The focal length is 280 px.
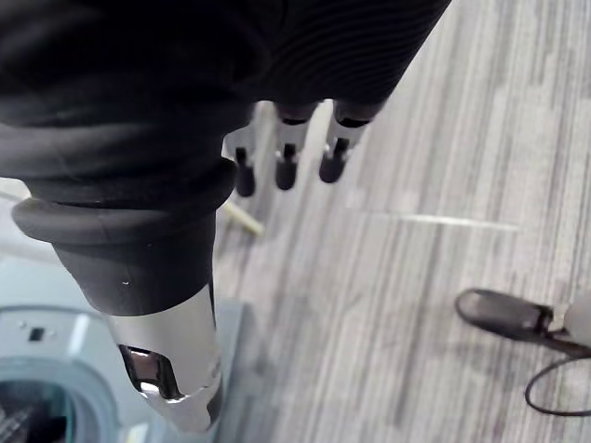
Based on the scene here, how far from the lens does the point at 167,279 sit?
6.2 cm

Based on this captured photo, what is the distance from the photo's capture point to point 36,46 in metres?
0.032

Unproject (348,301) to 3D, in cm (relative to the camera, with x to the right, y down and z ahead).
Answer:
(12.0, 18.1, 63.8)

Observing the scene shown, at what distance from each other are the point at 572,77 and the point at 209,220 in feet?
2.671

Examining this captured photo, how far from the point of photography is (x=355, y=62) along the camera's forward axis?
70mm

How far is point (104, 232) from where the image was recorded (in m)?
0.050

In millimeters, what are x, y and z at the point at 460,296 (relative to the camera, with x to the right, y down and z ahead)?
(316, 144, 546)

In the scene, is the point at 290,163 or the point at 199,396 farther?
the point at 290,163

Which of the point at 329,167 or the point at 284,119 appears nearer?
the point at 284,119

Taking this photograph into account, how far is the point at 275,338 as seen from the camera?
69.4 centimetres

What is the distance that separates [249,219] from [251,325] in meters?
0.306

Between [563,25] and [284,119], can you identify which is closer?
[284,119]

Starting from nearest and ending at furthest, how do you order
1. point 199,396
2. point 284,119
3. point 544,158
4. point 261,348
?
point 199,396
point 284,119
point 544,158
point 261,348

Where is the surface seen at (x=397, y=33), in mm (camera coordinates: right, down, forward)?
(23, -42, 66)

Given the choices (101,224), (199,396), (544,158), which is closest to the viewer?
(101,224)

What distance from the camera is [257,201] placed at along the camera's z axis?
0.858m

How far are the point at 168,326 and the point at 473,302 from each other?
60.5cm

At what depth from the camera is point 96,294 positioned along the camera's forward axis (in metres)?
0.059

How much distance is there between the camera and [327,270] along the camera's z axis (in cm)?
68.5

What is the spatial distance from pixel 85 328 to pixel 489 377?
0.642 metres

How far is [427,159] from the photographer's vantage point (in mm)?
653

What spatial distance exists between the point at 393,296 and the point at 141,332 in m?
0.603

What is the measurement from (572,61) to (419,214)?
425 mm
